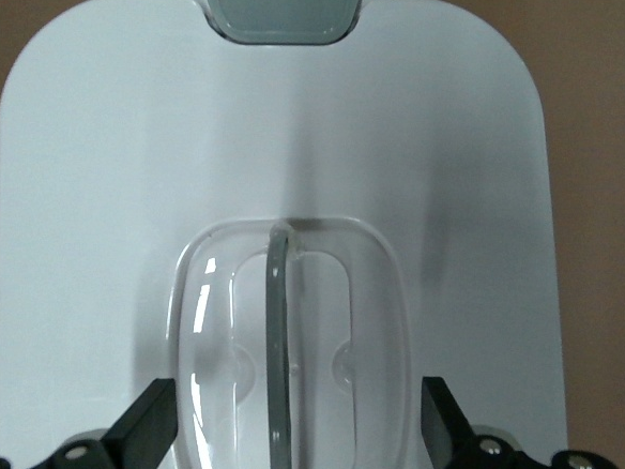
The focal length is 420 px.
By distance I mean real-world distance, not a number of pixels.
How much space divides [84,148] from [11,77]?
0.049 m

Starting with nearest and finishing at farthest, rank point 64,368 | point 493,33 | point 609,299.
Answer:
point 64,368
point 493,33
point 609,299

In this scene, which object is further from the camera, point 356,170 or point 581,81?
point 581,81

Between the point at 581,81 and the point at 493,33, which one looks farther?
the point at 581,81

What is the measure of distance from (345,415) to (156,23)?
0.708 feet

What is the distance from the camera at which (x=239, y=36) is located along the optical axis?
21.2 centimetres

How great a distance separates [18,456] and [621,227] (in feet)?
1.416

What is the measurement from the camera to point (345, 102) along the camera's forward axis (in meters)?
0.209

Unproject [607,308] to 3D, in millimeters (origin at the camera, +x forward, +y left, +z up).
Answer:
(337, -247, -62)

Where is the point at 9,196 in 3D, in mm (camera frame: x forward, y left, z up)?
(197, 142, 18)

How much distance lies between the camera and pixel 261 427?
193mm

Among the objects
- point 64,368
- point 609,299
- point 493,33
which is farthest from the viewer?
point 609,299

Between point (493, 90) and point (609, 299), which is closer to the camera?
point (493, 90)

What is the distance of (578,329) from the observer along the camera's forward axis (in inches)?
13.19

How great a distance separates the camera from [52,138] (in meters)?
0.202

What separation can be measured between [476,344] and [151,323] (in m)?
0.158

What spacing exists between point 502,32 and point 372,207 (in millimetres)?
236

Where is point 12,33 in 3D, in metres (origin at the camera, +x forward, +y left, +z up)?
(0.304, 0.217, 0.145)

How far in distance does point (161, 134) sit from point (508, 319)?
0.196 metres

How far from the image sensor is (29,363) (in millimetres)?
190

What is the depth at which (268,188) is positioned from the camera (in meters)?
0.206

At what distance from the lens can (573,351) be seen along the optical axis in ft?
1.095

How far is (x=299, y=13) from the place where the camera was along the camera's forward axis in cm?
21.3
